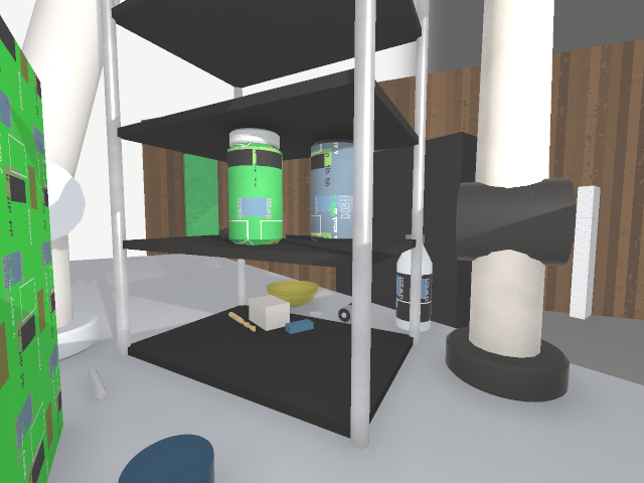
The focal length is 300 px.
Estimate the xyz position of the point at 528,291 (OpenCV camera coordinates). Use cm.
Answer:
(21.2, 5.1, 30.6)

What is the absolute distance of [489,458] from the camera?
223 millimetres

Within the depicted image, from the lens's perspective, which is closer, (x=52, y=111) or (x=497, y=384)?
(x=497, y=384)

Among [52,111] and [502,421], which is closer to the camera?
[502,421]

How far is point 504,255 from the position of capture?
309mm

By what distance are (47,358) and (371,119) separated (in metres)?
0.293

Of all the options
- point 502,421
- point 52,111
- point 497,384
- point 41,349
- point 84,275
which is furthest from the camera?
point 84,275

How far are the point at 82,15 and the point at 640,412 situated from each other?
2.516 ft

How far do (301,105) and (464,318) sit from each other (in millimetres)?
1468

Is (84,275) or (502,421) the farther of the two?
(84,275)

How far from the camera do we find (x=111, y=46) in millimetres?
360

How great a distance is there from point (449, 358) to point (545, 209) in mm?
191

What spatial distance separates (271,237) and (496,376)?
0.886 ft

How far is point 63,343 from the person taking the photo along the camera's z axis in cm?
37.3

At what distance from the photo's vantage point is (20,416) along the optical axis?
0.522 ft

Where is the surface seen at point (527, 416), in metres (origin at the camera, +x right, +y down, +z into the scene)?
(0.187, 0.159, 0.272)

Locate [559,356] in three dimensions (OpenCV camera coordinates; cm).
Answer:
(25.0, 12.1, 31.3)

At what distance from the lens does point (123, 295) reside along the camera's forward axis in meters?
0.383

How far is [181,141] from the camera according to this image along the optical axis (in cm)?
39.2

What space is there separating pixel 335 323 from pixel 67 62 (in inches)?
20.05

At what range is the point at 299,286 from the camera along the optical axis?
67.0 centimetres

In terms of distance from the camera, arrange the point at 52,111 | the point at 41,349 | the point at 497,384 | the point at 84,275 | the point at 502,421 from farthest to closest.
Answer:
the point at 84,275, the point at 52,111, the point at 497,384, the point at 502,421, the point at 41,349

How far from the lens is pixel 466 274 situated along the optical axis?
1.435 metres
